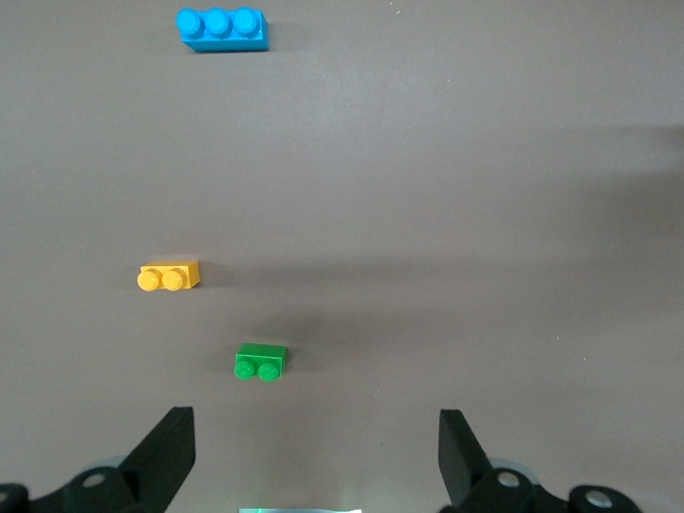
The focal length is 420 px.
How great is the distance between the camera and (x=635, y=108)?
524 millimetres

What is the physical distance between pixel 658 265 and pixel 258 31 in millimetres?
604

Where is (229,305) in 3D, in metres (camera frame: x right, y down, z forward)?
(-0.162, 0.062, 0.580)

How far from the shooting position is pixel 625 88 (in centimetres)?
52.0

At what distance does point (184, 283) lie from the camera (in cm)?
53.1

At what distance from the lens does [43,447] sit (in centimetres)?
62.4

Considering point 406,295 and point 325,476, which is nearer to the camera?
point 406,295

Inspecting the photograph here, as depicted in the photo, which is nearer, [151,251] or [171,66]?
[171,66]

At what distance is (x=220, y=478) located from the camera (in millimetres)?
640

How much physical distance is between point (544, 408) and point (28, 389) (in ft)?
2.509

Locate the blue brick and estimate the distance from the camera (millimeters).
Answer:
(222,28), 458 millimeters

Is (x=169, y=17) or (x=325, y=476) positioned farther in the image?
(x=325, y=476)

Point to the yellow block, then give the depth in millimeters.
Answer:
(169, 276), 521 millimeters

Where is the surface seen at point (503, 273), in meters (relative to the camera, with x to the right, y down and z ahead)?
(0.219, 0.016, 0.570)

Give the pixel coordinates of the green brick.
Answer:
[260,361]

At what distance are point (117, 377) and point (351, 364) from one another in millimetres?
343

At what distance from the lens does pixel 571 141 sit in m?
0.533

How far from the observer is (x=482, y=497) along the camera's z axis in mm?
98

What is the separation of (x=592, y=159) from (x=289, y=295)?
0.442m

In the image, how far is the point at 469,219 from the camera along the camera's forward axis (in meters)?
0.555
